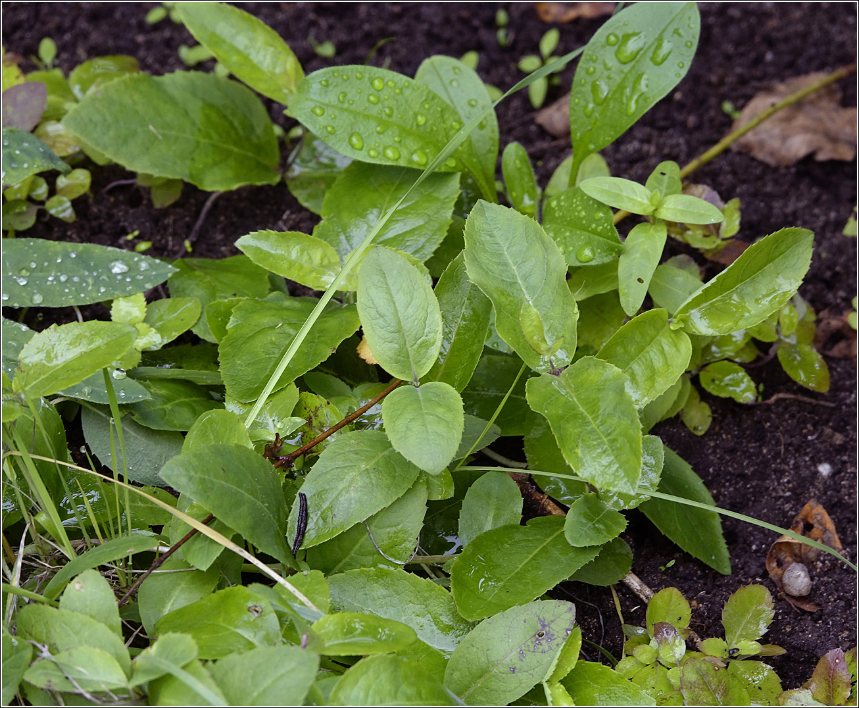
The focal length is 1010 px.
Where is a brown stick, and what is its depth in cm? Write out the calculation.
Position in the image: (334, 427)
Edge pixels: (275, 466), (401, 381)
Apparent span = √((401 − 275)² + (466 − 381)²) = 152 px
Physical span ≈ 5.1 cm
Distance from the camera = focal length × physical span ÷ apparent span = 1010 × 5.1 ÷ 152 = 33.9 cm
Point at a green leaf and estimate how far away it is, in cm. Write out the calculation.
Position in the image: (181, 129)
Edge pixels: (72, 109), (275, 147)
Apparent span = √((275 − 72)² + (147 − 109)²) = 207 px
Physical span ≈ 8.9 cm
Distance from the camera = focal length × physical span ÷ apparent span = 1010 × 8.9 ÷ 207 = 43.4 cm
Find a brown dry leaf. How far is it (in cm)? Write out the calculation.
Position in the image: (800, 551)
Edge pixels: (782, 593), (820, 505)
Apparent span = √((820 − 782)² + (593 − 505)²) = 96 px
Physical span ≈ 3.6 cm
Distance from the camera = focal length × physical span ÷ apparent span = 1010 × 3.6 ÷ 96 = 37.9 cm
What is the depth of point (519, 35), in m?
0.515
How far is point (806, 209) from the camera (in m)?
0.464
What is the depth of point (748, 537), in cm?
38.1
